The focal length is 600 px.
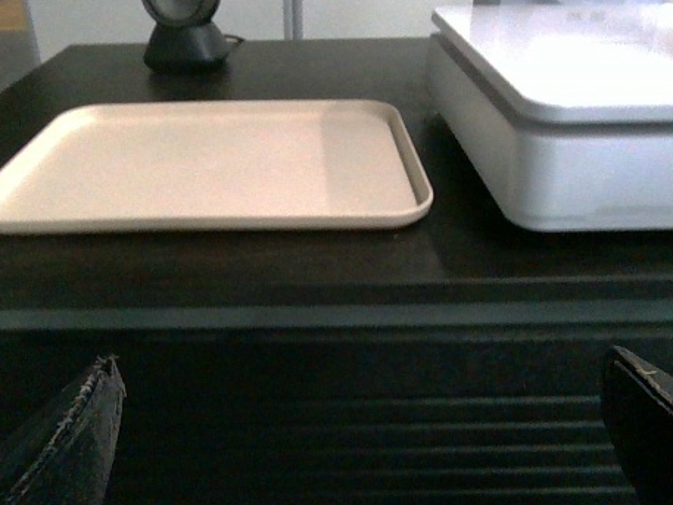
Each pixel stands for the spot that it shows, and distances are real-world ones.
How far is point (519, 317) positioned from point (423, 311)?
0.179 ft

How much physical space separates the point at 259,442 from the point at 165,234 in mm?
144

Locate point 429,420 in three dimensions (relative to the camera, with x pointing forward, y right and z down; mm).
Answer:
(370, 57, 104)

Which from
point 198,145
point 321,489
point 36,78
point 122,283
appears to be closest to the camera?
point 122,283

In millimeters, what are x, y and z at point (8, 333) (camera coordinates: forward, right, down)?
(341, -195, 48)

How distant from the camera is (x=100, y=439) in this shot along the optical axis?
0.297ft

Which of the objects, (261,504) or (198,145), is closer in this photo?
(261,504)

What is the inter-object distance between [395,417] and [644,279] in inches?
6.37

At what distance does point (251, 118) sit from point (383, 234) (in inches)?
9.14

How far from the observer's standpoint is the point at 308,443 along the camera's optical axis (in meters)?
0.375

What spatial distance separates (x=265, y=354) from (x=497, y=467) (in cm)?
17.6

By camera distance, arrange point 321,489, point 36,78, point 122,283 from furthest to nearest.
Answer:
point 36,78
point 321,489
point 122,283

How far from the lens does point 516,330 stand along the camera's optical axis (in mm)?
344

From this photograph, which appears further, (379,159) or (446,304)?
(379,159)

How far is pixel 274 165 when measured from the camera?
1.480 ft

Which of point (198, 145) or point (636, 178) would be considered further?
point (198, 145)

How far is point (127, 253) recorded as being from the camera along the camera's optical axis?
1.133 feet

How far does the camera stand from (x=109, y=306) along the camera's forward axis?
1.081ft

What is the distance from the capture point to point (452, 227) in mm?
371

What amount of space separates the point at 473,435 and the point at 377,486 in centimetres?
7.4

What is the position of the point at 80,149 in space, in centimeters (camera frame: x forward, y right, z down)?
(47.8, -21.3, -8.6)

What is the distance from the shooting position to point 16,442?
0.076 meters

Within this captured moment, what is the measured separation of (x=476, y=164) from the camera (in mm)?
418
